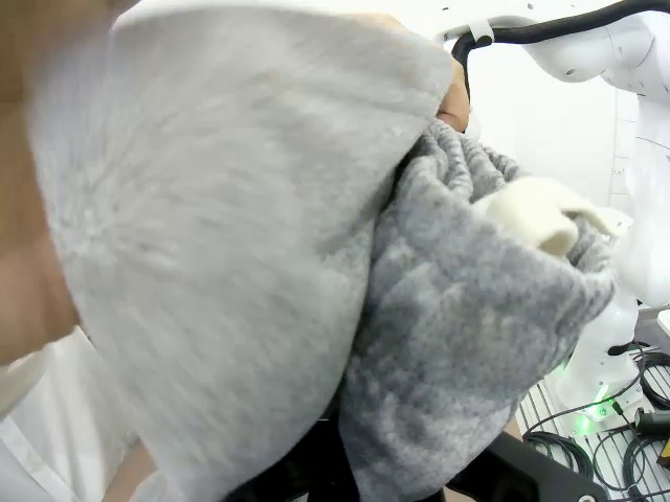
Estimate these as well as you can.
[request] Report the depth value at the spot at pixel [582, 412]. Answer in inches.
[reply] roughly 23.0 in
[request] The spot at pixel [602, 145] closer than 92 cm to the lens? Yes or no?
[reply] no
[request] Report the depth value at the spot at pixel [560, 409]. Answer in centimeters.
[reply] roughly 61.6 cm
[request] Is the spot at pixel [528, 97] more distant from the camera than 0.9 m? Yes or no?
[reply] yes
